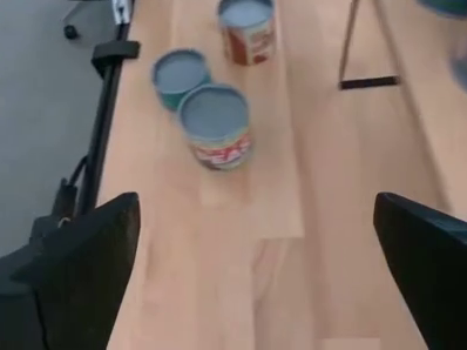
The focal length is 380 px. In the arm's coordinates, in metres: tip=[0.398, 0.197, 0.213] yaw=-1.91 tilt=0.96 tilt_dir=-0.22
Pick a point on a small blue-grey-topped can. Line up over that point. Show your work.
Small blue-grey-topped can: at (181, 74)
Where the gripper would land: (287, 326)
Gap right in the image ≈ -0.092 m
Gap up in the image ≈ 0.241 m
Image right, in the arm's axes = (cos(yaw), sin(yaw)) = (cos(-1.91), sin(-1.91)) = (-0.333, -0.943)
Image up, in the arm's axes = (-sin(yaw), cos(yaw)) = (0.943, -0.333)
Move = gap right × image right + gap up × image up = -0.092 × (-0.333, -0.943) + 0.241 × (0.943, -0.333) = (0.258, 0.007) m
New position = tip + move = (0.398, 0.197) + (0.258, 0.007) = (0.656, 0.204) m
Distance to move = √(0.258² + 0.007²) = 0.258 m
Lined up before the move (within 0.02 m)? 0.258 ≥ 0.02, so no
